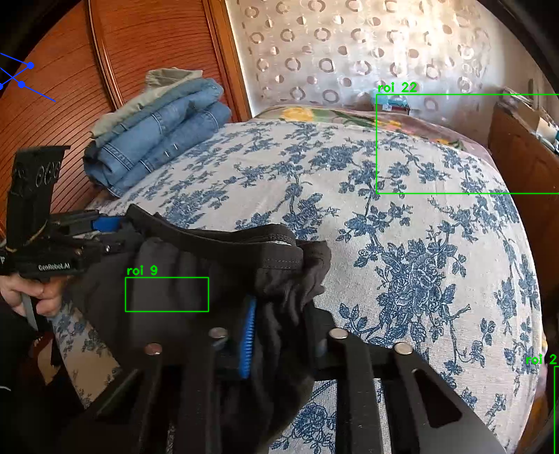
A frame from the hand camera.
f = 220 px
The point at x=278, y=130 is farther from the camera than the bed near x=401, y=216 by 16.1 cm.
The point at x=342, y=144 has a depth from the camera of 25.9 cm.
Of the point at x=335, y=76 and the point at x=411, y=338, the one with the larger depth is the point at x=335, y=76.
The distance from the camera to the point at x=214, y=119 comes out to 34.8 cm.
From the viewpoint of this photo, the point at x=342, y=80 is 148.8 cm away.
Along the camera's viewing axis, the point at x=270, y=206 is 19.7 cm out.
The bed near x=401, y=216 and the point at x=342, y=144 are 14.3 cm apart.
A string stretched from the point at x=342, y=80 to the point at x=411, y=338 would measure 206.4 cm.
